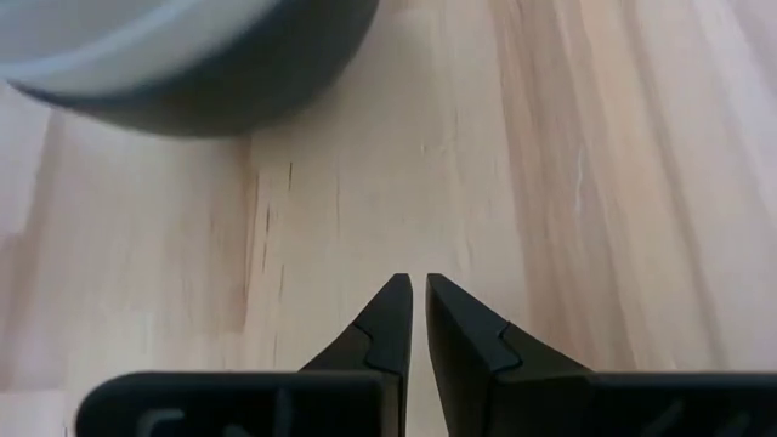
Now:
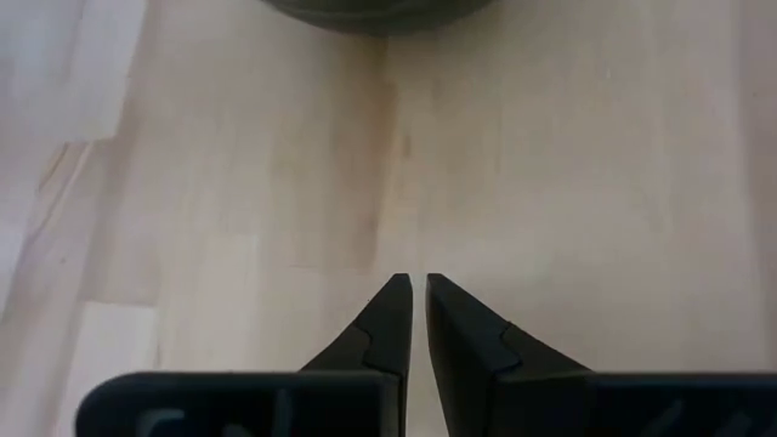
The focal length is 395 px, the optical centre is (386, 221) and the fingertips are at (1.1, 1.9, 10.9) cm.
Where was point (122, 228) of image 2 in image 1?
[31, 319]
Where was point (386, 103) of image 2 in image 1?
[250, 185]
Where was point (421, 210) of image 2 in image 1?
[283, 272]
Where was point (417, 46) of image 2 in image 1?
[274, 135]
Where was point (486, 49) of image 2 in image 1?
[328, 131]
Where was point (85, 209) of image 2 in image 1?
out of view
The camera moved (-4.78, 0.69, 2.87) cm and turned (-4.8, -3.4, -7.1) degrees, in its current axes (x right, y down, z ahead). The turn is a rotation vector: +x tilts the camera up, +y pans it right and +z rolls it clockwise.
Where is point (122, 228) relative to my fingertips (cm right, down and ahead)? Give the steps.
Match in image 1: (31, 319)
Lens distortion: small
Without the rotation = (31, 319) rotated by (4.8, 3.4, 7.1) degrees = (68, 240)
Parallax in x = 68 - 122 = -54 px
Pixels from centre = 68 - 386 = -318 px
Depth = (focal length * move right - pixels from centre * move ahead) / parallax = (395 * (-4.78) - (-318) * 2.87) / (-54) = (-1888.1 - (-912.66)) / (-54) = -975.44 / (-54) = 18.1 cm
Right of the camera = (x - centre x) * depth / focal length = (122 - 386) * 18.1 / 395 = -12.1 cm
Down from the camera = (y - centre y) * depth / focal length = (228 - 221) * 18.1 / 395 = 0.3 cm
From the fingertips = (right, down, depth) - fingertips = (-12.1, 0.3, 18.1) - (1.1, 1.9, 10.9) = (-13.2, -1.6, 7.2) cm
Would the fingertips close on that exact spot? no
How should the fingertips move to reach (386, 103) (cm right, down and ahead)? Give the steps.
Match in image 1: (250, 185)
Lens distortion: small
Without the rotation = (250, 185) rotated by (4.8, 3.4, 7.1) degrees = (282, 137)
Parallax in x = 282 - 386 = -104 px
Pixels from centre = 282 - 386 = -104 px
Depth = (focal length * move right - pixels from centre * move ahead) / parallax = (395 * (-4.78) - (-104) * 2.87) / (-104) = (-1888.1 - (-298.48)) / (-104) = -1589.62 / (-104) = 15.3 cm
Right of the camera = (x - centre x) * depth / focal length = (386 - 386) * 15.3 / 395 = 0.0 cm
Down from the camera = (y - centre y) * depth / focal length = (103 - 221) * 15.3 / 395 = -4.6 cm
From the fingertips = (right, down, depth) - fingertips = (0.0, -4.6, 15.3) - (1.1, 1.9, 10.9) = (-1.1, -6.5, 4.4) cm
Would the fingertips close on that exact spot? no
